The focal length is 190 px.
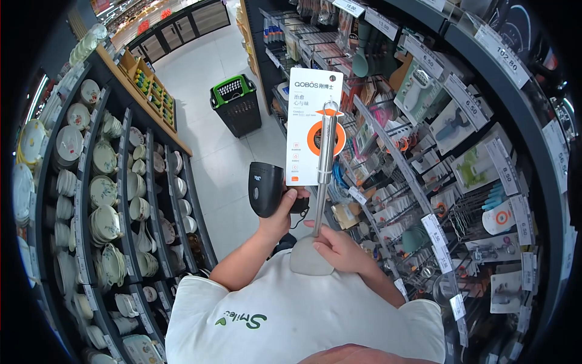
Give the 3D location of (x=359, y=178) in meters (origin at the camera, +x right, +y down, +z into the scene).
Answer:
(0.314, -0.026, 0.922)

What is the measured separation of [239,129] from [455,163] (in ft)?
5.714

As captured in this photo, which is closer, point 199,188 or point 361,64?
point 361,64

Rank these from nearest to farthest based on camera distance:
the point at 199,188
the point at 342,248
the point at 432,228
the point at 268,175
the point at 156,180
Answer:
1. the point at 268,175
2. the point at 342,248
3. the point at 432,228
4. the point at 156,180
5. the point at 199,188

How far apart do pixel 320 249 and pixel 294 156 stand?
20.7 centimetres

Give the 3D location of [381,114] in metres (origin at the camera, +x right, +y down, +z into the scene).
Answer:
(0.287, -0.238, 0.566)

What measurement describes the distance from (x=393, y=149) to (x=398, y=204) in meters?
0.507

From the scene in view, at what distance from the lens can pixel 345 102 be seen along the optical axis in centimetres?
81.2

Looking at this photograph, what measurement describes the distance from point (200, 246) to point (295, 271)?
127.7 centimetres

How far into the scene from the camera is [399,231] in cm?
80.3

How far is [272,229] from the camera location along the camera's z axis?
12.99 inches

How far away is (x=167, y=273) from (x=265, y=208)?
0.974 m

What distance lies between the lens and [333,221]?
55.82 inches

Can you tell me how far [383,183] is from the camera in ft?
2.882

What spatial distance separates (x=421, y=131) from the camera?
1.858ft

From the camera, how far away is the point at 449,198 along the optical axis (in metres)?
0.460

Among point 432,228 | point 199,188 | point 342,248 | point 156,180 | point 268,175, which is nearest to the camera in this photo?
point 268,175

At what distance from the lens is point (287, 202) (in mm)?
310

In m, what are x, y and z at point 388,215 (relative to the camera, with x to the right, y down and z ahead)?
(0.446, 0.161, 0.835)

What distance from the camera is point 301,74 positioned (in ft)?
0.737

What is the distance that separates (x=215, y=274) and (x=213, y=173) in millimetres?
1479

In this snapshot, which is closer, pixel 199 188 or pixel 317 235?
pixel 317 235

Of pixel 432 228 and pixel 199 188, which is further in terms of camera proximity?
pixel 199 188
